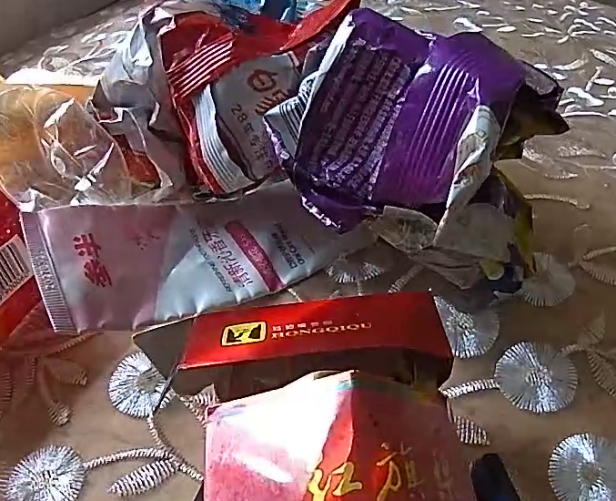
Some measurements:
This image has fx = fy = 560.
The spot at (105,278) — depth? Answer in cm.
Somewhere near 16.3 centimeters.
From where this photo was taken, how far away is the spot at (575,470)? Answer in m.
Roughly 0.125 meters from the viewpoint.
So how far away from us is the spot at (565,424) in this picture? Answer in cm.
That's 13.7 centimeters.
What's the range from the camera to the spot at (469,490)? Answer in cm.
Approximately 8.7 centimeters.
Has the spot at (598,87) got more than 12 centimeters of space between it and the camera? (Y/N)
Y
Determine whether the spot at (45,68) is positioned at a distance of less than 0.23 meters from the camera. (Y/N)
N
